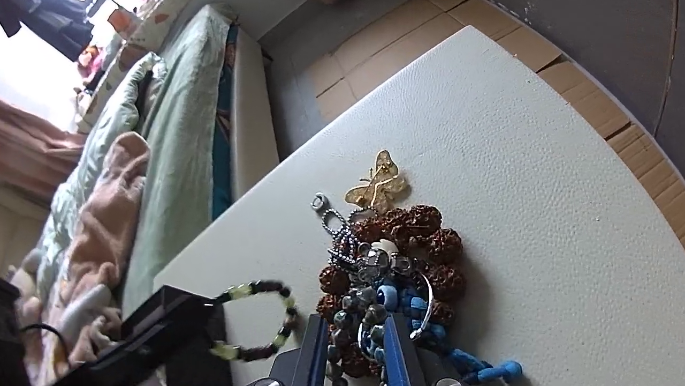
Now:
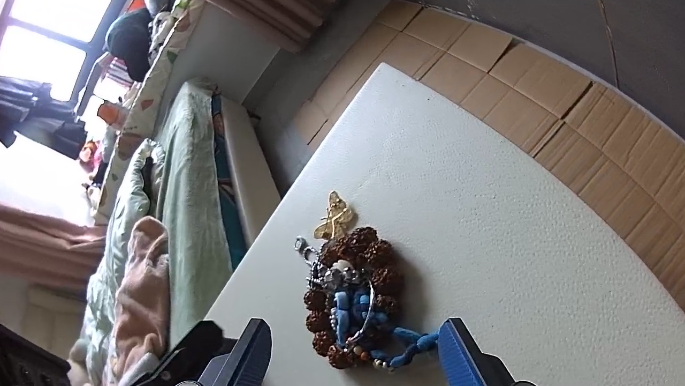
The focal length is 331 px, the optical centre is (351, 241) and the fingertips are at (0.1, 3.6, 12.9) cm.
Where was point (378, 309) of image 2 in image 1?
[434, 319]
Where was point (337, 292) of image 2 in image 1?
[384, 285]
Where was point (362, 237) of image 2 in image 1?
[426, 219]
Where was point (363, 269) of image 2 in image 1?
[416, 260]
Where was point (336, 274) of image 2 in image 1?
[382, 258]
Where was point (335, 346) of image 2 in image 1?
[358, 350]
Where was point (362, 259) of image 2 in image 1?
[419, 246]
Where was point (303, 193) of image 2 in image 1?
[334, 143]
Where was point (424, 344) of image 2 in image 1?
[485, 378]
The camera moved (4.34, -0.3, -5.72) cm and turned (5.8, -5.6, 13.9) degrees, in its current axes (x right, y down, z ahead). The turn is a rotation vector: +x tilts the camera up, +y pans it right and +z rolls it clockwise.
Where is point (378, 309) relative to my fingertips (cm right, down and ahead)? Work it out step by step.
Match in image 1: (434, 319)
Lens distortion: small
Without the rotation = (434, 319) rotated by (-5.8, 5.6, -13.9) degrees = (494, 330)
Parallax in x = 494 - 378 = 116 px
Pixels from centre = 494 - 351 = 143 px
Depth = (focal length × move right - pixels from centre × move ahead) / parallax = (331 × 4.34 - 143 × (-5.72)) / 116 = (1436.54 - (-817.96)) / 116 = 2254.5 / 116 = 19.4 cm
Right of the camera = (x - centre x) × depth / focal length = (378 - 351) × 19.4 / 331 = 1.6 cm
Down from the camera = (y - centre y) × depth / focal length = (309 - 241) × 19.4 / 331 = 4.0 cm
From the fingertips = (right, down, depth) - fingertips = (1.6, 4.0, 19.4) - (0.1, 3.6, 12.9) = (1.5, 0.4, 6.5) cm
Would the fingertips close on that exact spot? no
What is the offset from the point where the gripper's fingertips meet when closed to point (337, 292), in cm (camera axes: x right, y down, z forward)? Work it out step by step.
Match in image 1: (384, 285)
Lens distortion: small
Without the rotation = (384, 285) rotated by (-5.8, 5.6, -13.9) degrees = (432, 307)
Parallax in x = 432 - 337 = 95 px
Pixels from centre = 432 - 351 = 81 px
Depth = (focal length × move right - pixels from centre × move ahead) / parallax = (331 × 4.34 - 81 × (-5.72)) / 95 = (1436.54 - (-463.32)) / 95 = 1899.86 / 95 = 20.0 cm
Right of the camera = (x - centre x) × depth / focal length = (337 - 351) × 20.0 / 331 = -0.8 cm
Down from the camera = (y - centre y) × depth / focal length = (292 - 241) × 20.0 / 331 = 3.1 cm
From the fingertips = (right, down, depth) - fingertips = (-0.8, 3.1, 20.0) - (0.1, 3.6, 12.9) = (-0.9, -0.5, 7.1) cm
Would the fingertips close on that exact spot? no
